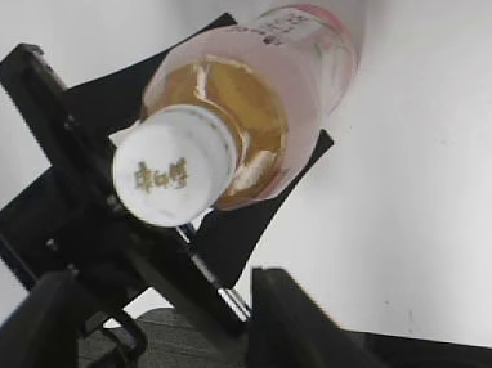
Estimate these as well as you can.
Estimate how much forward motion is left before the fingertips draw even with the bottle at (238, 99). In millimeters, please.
Roughly 84 millimeters.

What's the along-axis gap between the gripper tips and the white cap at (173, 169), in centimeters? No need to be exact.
Around 5 centimeters to go.

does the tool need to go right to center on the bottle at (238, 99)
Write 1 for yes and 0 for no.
1

